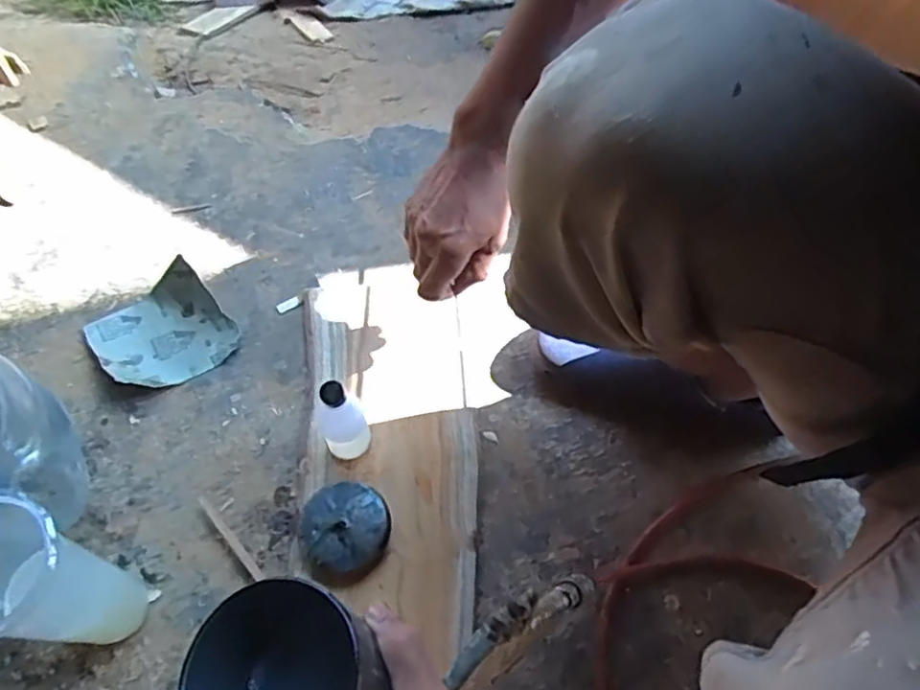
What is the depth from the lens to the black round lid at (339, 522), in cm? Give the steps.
Opposite edges: (344, 481), (344, 574)
Actual size parallel to the image plane ~ 8.3 cm
Size in pixels = 574 - 481 = 93 px
Focal length ~ 660 px
Depth = focal length * actual size / size in pixels = 660 * 8.3 / 93 = 58.9 cm
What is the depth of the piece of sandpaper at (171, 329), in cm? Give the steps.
Opposite edges: (110, 377), (214, 297)
Actual size parallel to the image plane ~ 13.8 cm
Size in pixels = sqrt((214 - 110)**2 + (377 - 297)**2) = 131 px
Depth = focal length * actual size / size in pixels = 660 * 13.8 / 131 = 69.5 cm
